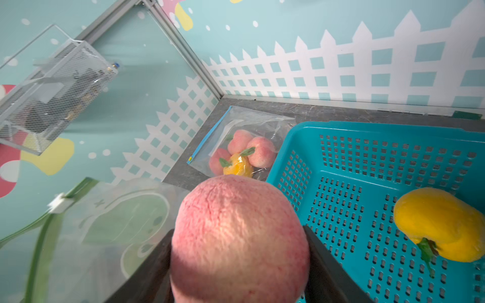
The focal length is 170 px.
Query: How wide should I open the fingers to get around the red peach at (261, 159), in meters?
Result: 0.064 meters
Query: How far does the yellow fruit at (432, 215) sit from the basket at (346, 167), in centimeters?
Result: 13.8 centimeters
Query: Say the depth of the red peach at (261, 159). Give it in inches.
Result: 17.7 inches
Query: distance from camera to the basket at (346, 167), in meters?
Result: 0.334 meters
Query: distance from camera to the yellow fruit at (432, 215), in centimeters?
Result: 20.2 centimeters
